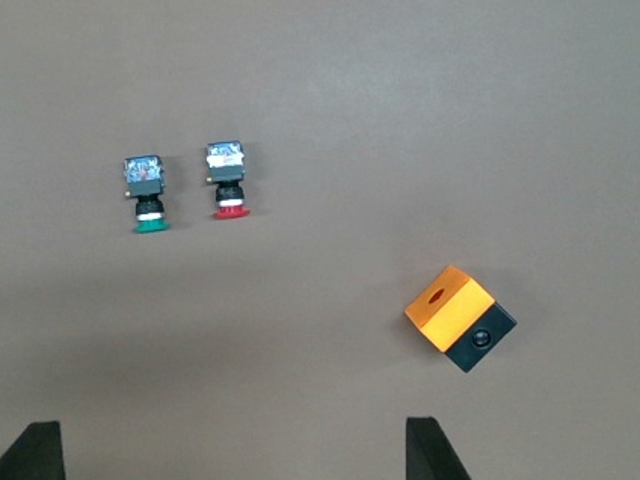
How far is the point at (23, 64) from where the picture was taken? ~58.6 centimeters
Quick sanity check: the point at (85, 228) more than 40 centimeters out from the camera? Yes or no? yes
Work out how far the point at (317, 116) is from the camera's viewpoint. ~61.4 centimeters
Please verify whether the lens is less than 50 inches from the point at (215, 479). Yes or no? yes
